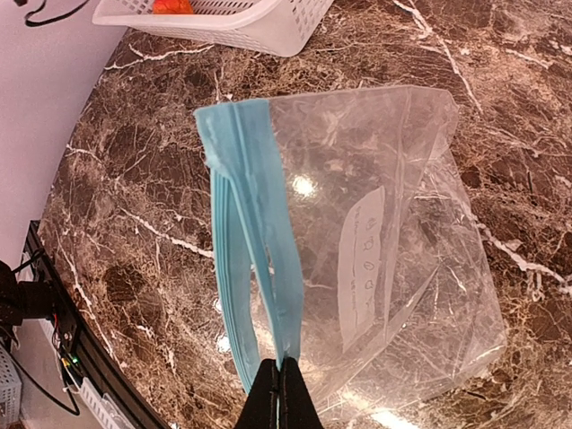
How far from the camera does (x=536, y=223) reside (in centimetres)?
17.5

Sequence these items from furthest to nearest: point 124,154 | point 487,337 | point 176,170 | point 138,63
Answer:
1. point 138,63
2. point 124,154
3. point 176,170
4. point 487,337

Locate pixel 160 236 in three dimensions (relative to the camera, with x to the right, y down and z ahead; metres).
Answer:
(-0.137, 0.024, 0.316)

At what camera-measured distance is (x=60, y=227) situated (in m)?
0.43

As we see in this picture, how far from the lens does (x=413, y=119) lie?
0.23 m

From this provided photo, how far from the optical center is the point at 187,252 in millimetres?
297

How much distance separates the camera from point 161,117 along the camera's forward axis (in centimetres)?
35.1

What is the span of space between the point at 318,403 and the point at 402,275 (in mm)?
125

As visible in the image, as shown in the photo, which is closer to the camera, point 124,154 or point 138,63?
point 124,154

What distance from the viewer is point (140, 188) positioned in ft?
1.13

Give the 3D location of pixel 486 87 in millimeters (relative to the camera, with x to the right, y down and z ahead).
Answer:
(166, -105, 203)

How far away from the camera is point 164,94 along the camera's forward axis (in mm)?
356

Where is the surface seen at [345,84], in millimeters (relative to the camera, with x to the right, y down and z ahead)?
(53, -116, 256)

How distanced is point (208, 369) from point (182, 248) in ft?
0.41

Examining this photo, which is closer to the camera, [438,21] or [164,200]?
[438,21]

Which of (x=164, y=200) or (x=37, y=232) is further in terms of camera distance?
(x=37, y=232)

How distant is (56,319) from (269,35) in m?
0.50

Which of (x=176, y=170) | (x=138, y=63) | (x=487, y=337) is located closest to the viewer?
(x=487, y=337)

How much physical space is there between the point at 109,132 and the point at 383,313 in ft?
1.43

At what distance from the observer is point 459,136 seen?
20.9cm

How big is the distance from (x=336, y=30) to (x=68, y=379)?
623 millimetres

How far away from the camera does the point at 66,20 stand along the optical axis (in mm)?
375

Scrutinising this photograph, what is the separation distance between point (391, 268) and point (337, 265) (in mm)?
45
